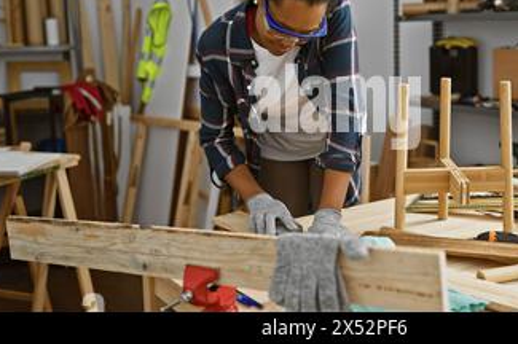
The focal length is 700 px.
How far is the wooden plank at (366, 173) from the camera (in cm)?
214.3
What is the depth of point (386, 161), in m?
3.426
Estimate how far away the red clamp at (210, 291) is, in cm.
98.9
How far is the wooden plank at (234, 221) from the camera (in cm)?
166.7
